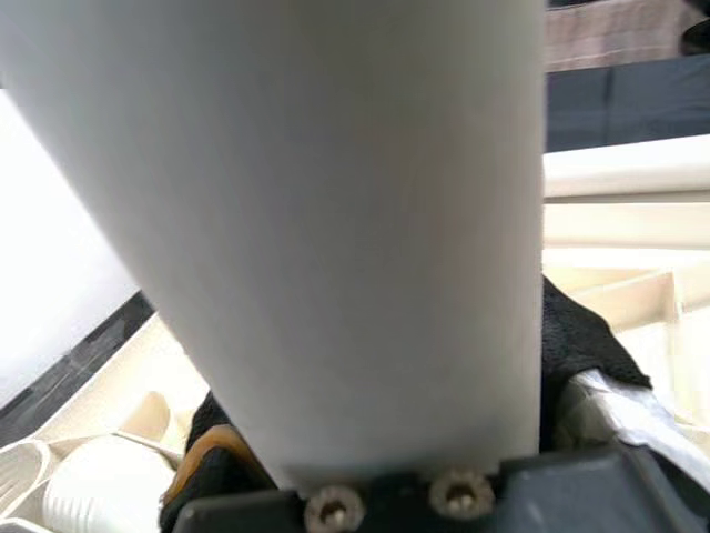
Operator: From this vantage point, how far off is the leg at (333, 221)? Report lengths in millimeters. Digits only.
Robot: 45
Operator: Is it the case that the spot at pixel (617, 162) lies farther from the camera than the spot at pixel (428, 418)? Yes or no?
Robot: yes
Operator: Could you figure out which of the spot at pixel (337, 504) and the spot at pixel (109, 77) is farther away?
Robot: spot at pixel (337, 504)
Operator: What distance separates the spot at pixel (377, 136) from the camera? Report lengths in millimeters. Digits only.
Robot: 42
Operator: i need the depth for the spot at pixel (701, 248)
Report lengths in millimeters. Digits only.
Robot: 274
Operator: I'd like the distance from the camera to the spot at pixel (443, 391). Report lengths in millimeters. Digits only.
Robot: 60
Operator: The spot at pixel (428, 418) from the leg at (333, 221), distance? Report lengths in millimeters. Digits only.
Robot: 34
